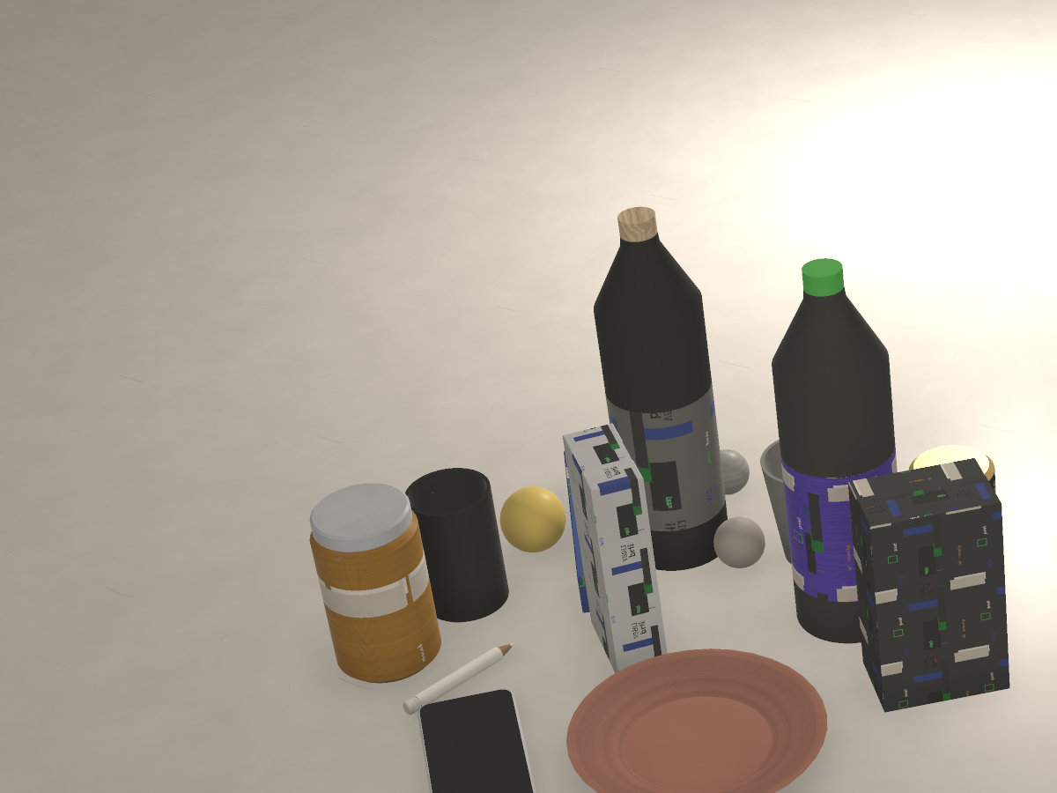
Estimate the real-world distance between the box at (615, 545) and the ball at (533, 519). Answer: The distance is about 0.7 feet.
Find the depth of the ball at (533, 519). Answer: I'd say 6.4 feet.
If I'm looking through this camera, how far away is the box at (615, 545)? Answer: Its depth is about 5.7 feet.
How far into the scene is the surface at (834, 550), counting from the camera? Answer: Its depth is about 5.8 feet.
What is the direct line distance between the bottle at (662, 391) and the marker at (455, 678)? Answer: ~0.9 feet
